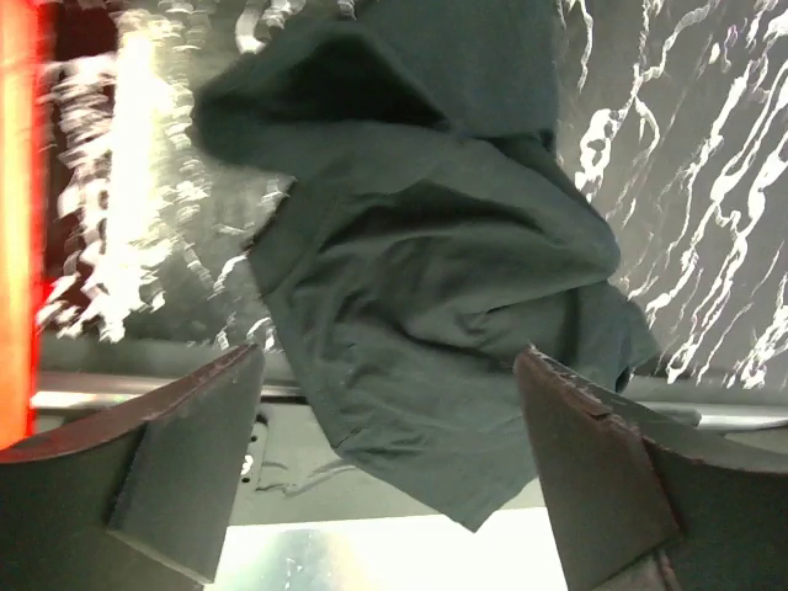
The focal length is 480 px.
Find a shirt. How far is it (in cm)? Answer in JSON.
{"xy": [419, 271], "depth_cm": 33.4}
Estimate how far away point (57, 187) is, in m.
0.25
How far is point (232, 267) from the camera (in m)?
0.30
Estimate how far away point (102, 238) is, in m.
0.27
